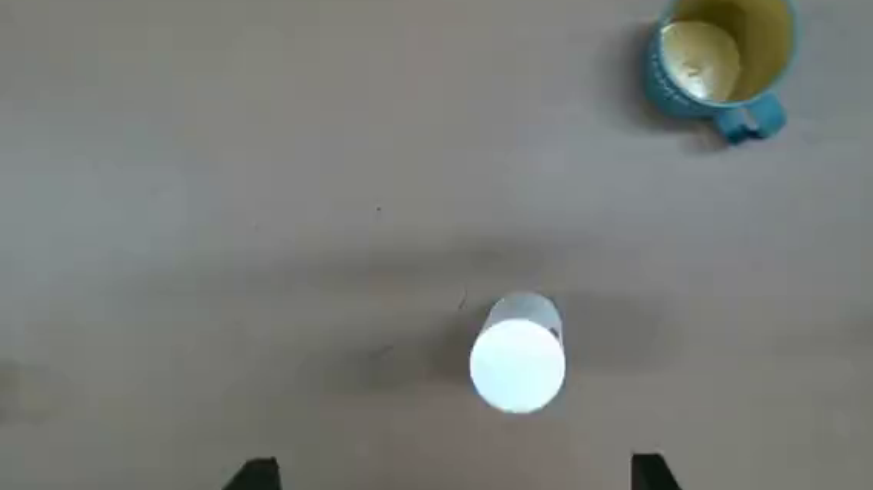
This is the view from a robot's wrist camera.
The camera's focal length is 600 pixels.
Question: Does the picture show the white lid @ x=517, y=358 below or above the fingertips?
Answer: above

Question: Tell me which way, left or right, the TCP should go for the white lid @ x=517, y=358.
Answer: right

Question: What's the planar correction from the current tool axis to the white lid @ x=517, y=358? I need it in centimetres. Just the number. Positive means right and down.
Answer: (2.2, 3.2)

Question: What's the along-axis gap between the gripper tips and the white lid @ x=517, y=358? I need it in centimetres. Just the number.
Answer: 19.4

